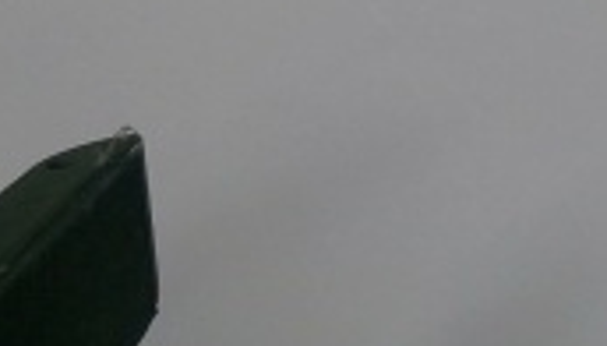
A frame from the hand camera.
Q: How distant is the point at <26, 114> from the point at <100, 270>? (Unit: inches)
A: About 6.7 in.
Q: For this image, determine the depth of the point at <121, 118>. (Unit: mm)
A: Maybe 236 mm.
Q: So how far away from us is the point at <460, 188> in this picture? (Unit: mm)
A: It's roughly 200 mm from the lens.
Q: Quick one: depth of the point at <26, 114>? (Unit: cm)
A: Depth: 24.3 cm.
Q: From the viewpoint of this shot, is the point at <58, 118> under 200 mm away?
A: no
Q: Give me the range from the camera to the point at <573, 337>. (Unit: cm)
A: 17.0 cm, roughly.
